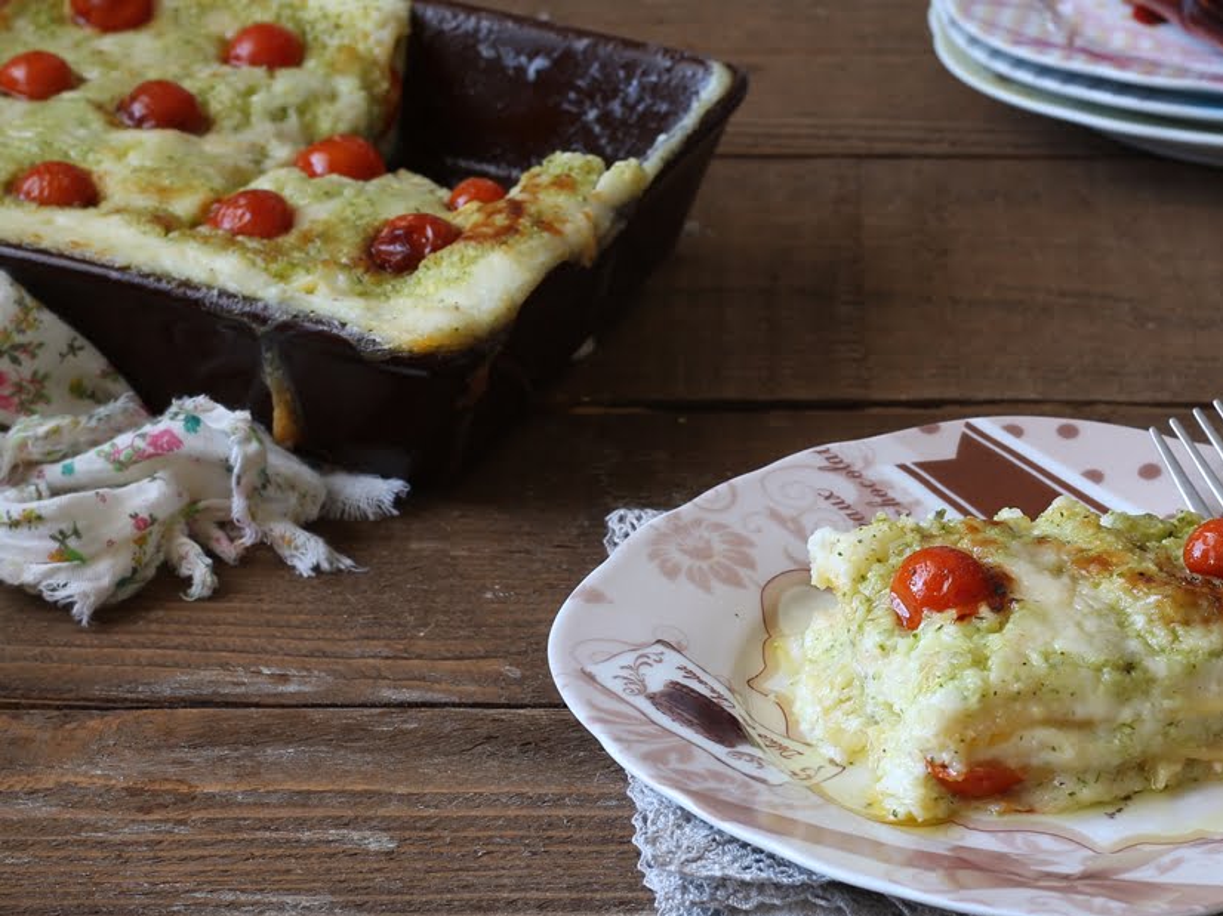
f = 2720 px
(1) How far is the cherry tomato at (943, 585) to the white plate with floral pattern at (1012, 869)? Reply in plain English.
Solution: The cherry tomato at (943, 585) and the white plate with floral pattern at (1012, 869) sit about 62mm from each other.
(2) What is the longest measurement of the cherry tomato at (943, 585)? Reply in plain English.
Solution: Lengthwise, the cherry tomato at (943, 585) comes in at around 23mm.
(3) Guess how far the lasagna slice at (1062, 665) is from the lens. Reply in plain English.
Solution: The depth of the lasagna slice at (1062, 665) is 527mm.
